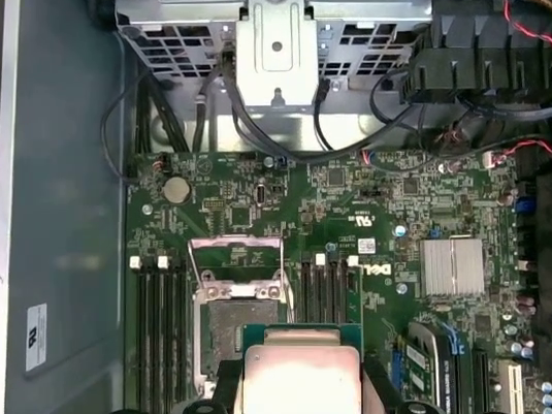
In this image, the cpu cover located at (x=241, y=288) is behind the surface at (x=19, y=194) by roughly 12.1 centimeters.
Looking through the camera, the surface at (x=8, y=182) is about 16.8 centimeters away.
The surface at (x=508, y=407) is at a depth of 29.2 centimeters.
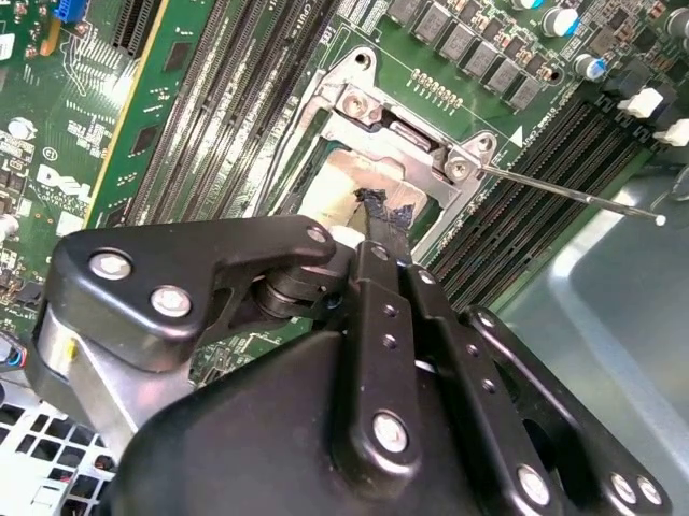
Looking through the camera, the pale silvery-beige square cpu located at (x=328, y=192) is about 16.3 centimeters away.
The surface at (x=658, y=318) is at a depth of 14.5 centimeters.
